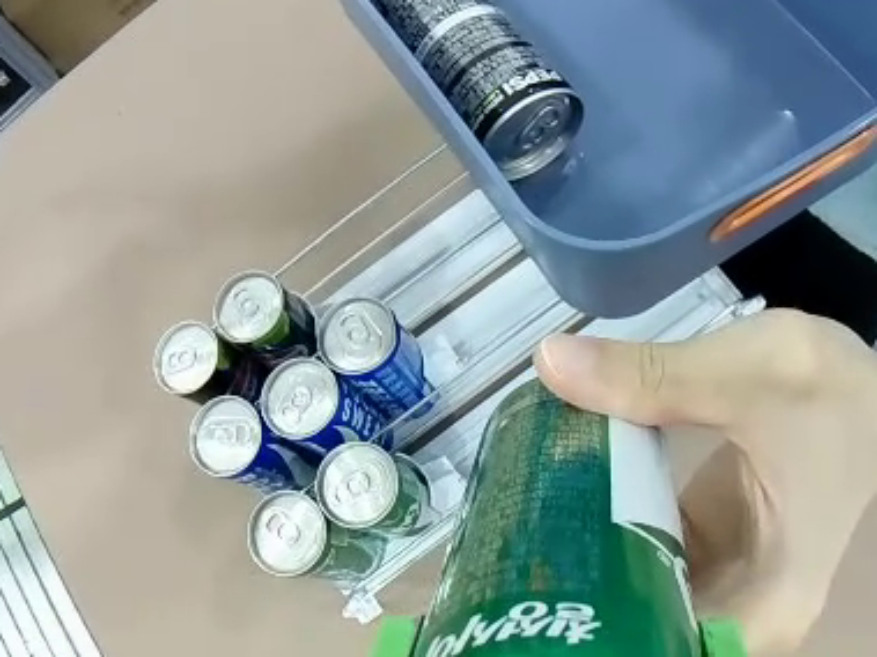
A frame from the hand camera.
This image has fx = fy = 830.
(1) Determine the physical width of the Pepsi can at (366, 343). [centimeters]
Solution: 4.6 centimeters
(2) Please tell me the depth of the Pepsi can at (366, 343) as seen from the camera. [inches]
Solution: 19.8 inches
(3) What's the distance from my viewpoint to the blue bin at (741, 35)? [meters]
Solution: 0.379 meters
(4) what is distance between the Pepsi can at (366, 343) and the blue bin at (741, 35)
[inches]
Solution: 11.1 inches
